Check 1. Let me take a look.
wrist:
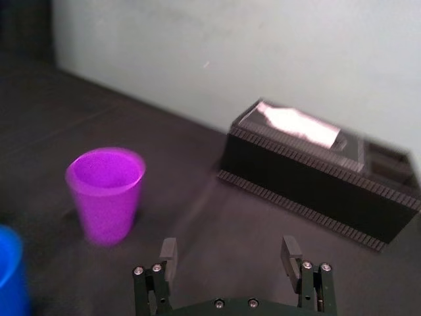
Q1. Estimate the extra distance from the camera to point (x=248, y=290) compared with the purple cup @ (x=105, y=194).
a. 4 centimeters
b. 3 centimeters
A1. a

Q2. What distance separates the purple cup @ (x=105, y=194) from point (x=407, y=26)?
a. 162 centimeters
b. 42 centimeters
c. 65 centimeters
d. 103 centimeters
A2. c

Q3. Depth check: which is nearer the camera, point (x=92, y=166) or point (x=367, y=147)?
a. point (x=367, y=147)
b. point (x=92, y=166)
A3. b

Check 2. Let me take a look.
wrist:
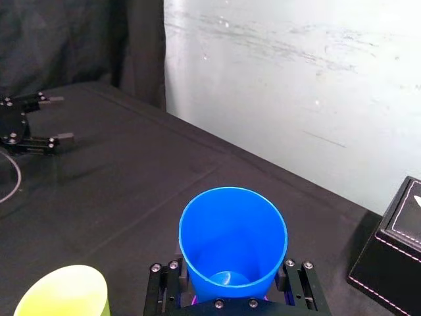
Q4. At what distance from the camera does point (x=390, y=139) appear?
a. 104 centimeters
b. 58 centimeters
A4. b

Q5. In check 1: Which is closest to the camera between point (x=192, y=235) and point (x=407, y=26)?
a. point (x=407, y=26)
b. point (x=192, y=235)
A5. b

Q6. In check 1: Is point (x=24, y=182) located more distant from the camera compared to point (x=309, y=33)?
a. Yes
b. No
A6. b

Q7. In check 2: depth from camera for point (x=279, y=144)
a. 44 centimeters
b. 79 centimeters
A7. b

